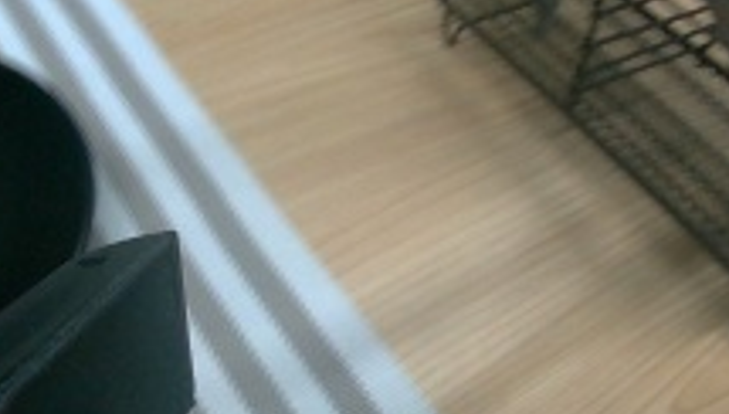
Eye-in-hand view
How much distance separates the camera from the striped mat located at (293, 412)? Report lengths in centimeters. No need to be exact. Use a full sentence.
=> The camera is separated from the striped mat located at (293, 412) by 24 centimeters.
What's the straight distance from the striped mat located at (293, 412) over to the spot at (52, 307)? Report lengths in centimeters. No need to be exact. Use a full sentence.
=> The vector from the striped mat located at (293, 412) to the spot at (52, 307) has a length of 17 centimeters.
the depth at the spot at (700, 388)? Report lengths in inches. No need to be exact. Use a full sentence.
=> In camera coordinates, the spot at (700, 388) has a depth of 9 inches.
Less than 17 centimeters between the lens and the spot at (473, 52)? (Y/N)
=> N
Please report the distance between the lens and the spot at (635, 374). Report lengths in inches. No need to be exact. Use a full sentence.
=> The spot at (635, 374) sits 9 inches from the camera.
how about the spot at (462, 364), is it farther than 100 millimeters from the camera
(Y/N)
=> Y
